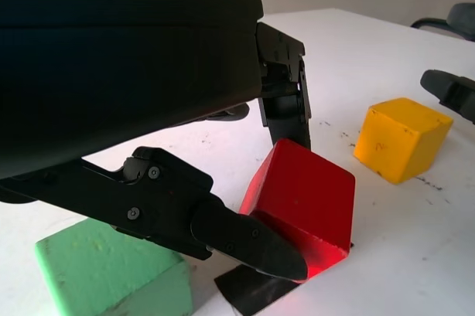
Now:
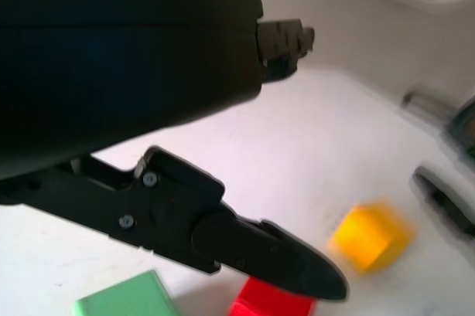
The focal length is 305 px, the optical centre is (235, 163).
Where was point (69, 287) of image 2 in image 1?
hidden
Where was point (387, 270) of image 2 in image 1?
[426, 174]
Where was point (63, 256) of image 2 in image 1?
[40, 217]
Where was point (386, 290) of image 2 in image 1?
[430, 194]
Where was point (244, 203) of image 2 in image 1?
[244, 133]
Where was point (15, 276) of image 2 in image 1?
out of view
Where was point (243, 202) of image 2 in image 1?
[242, 132]
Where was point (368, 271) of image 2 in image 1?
[404, 178]
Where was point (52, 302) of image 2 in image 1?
[29, 265]
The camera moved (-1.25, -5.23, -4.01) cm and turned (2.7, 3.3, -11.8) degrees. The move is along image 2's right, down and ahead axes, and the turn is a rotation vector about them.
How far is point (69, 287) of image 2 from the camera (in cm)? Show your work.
Match in image 1: hidden, so can't triangulate
Depth by eye ≈ 20.4 cm
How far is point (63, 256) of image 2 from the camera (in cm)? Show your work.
Match in image 1: (40, 217)
Lens distortion: small
Without the rotation = (40, 217) rotated by (-2.7, -3.3, 11.8) degrees = (4, 189)
Parallax in y = 189 − 256 = -67 px
Pixels from centre = 189 − 163 = 26 px
Depth = (focal length × move down − pixels from centre × move ahead) ÷ parallax = (305 × (-5.23) − 26 × (-4.01)) ÷ (-67) = (-1595.15 − (-104.26)) ÷ (-67) = -1490.89 ÷ (-67) = 22.3 cm
